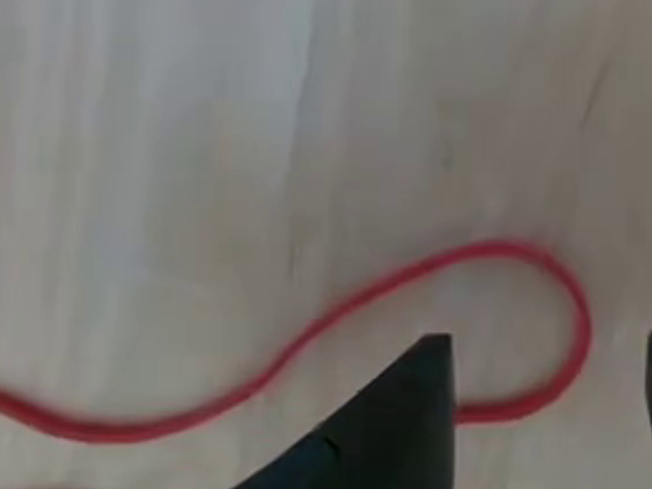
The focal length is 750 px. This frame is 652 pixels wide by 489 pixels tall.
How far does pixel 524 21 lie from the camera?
112 millimetres

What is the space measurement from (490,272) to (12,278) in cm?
8.1

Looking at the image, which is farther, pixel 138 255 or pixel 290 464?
pixel 138 255

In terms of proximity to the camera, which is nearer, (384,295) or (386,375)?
(386,375)

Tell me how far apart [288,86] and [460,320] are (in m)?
0.048

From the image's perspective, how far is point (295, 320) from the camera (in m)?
0.131

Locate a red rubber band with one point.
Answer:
(193, 414)

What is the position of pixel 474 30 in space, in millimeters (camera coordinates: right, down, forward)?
(23, -34, 114)

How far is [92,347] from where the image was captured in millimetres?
139

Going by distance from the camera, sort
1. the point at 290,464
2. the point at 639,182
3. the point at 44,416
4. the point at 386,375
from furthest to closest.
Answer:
1. the point at 44,416
2. the point at 639,182
3. the point at 386,375
4. the point at 290,464

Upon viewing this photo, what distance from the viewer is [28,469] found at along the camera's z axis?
0.482ft

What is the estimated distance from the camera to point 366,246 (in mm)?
126

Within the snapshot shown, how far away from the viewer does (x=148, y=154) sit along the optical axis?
12.9 cm

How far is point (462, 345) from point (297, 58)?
0.180 feet

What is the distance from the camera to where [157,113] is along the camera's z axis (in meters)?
0.127

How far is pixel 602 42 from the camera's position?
111mm

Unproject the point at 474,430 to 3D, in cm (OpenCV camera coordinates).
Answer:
(2.6, 3.3, 13.0)

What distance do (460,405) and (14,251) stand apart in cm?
8.0
